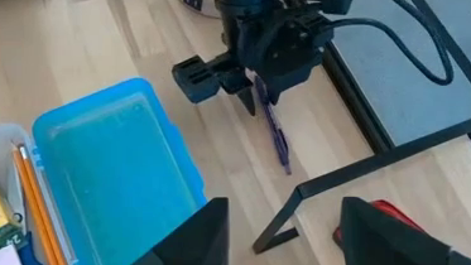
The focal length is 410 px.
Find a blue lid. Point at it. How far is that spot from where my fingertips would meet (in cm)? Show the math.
Where the fingertips would meet: at (279, 223), depth ≈ 10.9 cm
Blue lid: at (124, 181), depth ≈ 44.0 cm
Ahead = object depth − fingertip depth = 44.0 − 10.9 = 33.1 cm
Right of the fingertips ≈ -13.3 cm
Down from the fingertips ≈ 1.1 cm
Distance = √(ahead² + right² + down²) = √(33.1² + (-13.3)² + 1.1²) = 35.7 cm
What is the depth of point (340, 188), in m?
0.336
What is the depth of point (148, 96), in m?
0.468
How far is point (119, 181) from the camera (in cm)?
44.0
